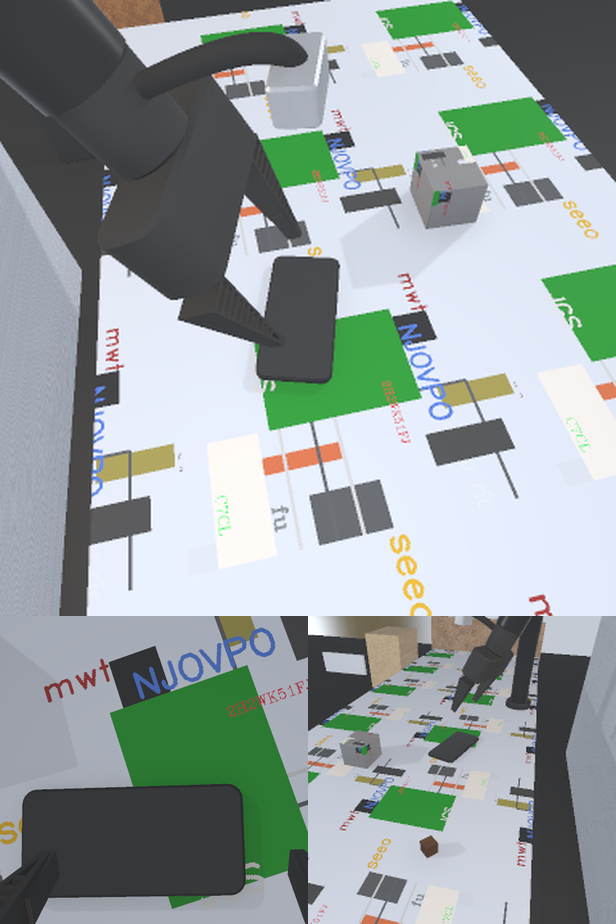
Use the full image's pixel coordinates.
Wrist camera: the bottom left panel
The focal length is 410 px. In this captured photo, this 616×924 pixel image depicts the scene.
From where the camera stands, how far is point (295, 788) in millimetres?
278

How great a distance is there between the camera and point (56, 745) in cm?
31.0

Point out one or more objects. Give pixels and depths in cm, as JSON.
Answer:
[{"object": "phone", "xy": [139, 839], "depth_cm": 28.5}]

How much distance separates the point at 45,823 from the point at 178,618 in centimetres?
17.8

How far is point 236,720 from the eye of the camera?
11.40 inches

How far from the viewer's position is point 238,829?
0.274 metres

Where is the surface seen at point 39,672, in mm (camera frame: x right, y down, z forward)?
(-86, -73, 318)

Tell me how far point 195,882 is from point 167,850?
0.029 m

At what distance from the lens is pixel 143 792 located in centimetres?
28.7

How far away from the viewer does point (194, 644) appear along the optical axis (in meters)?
0.300

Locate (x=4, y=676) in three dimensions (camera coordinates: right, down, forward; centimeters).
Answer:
(-11.3, -7.1, 32.2)

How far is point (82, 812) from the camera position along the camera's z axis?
293mm

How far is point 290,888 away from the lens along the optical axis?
0.273m
